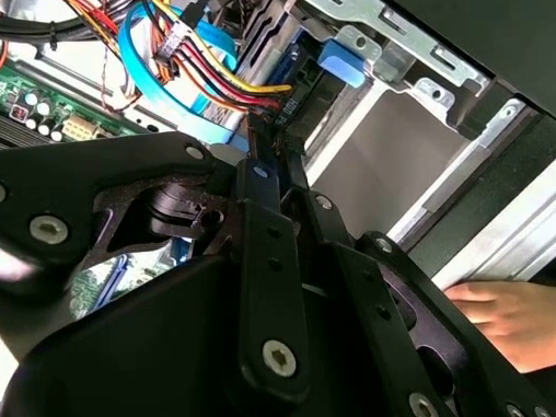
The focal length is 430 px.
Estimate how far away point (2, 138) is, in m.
0.31
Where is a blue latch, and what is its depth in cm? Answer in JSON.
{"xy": [342, 61], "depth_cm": 14.9}
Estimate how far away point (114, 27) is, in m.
0.22
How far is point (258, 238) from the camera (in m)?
0.09
